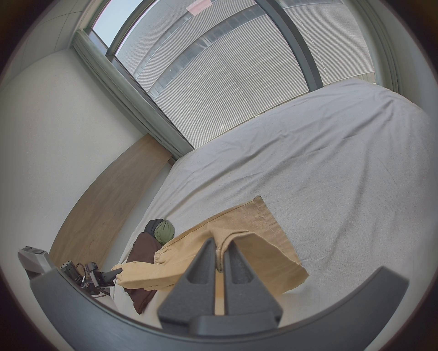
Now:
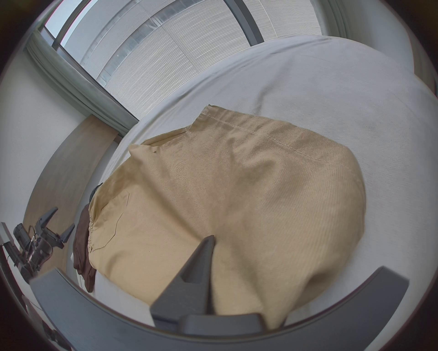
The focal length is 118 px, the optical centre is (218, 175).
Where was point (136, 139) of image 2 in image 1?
[199, 188]
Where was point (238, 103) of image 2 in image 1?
[316, 232]
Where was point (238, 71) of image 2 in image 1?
[313, 160]
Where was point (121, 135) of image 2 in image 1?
[174, 158]
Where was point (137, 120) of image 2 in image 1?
[191, 148]
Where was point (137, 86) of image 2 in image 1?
[195, 117]
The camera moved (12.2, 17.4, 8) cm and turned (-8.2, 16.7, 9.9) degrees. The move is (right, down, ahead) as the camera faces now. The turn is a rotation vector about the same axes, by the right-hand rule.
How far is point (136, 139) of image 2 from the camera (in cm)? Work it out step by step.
In image 1: (199, 188)
Lens distortion: too large to triangulate
Depth ≈ 46.6 cm
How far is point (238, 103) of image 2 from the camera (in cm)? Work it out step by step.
In image 1: (316, 232)
Lens distortion: too large to triangulate
Depth ≈ 17.6 cm
